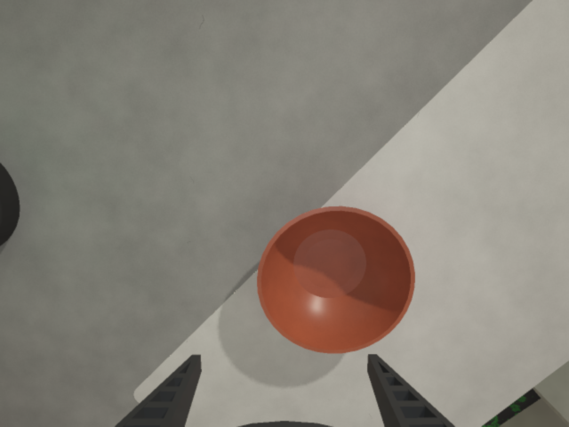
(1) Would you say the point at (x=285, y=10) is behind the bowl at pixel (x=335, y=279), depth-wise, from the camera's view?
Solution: no
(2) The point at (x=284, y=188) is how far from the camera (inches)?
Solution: 10.4
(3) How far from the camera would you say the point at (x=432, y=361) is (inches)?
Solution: 11.5
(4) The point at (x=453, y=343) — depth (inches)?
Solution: 11.4
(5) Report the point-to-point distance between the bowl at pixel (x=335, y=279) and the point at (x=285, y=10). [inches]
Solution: 7.9
